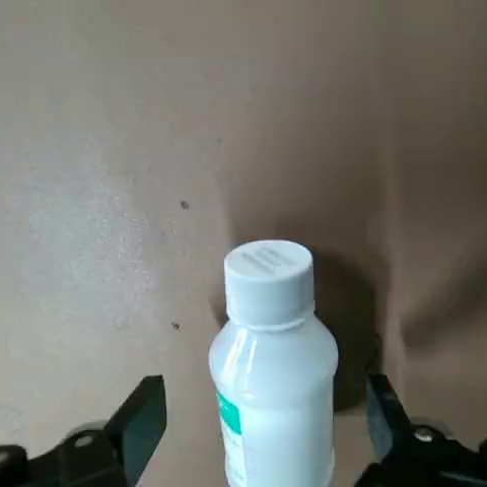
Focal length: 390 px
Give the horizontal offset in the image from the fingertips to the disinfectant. right: 0.3 centimetres
